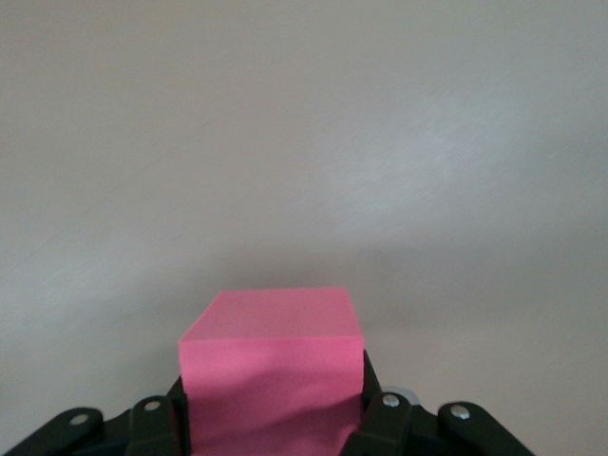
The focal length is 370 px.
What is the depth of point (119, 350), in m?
0.282
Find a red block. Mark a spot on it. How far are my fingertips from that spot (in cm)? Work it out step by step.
Where the fingertips would meet: pixel (282, 363), depth ≈ 16.4 cm
Red block: pixel (271, 358), depth ≈ 12.5 cm
Ahead = object depth − fingertip depth = 12.5 − 16.4 = -3.9 cm
Right of the fingertips ≈ -0.1 cm
Down from the fingertips ≈ -1.6 cm
Total distance = √(ahead² + right² + down²) = √((-3.9)² + (-0.1)² + (-1.6)²) = 4.2 cm
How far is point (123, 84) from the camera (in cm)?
27.7
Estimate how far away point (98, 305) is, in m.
0.283
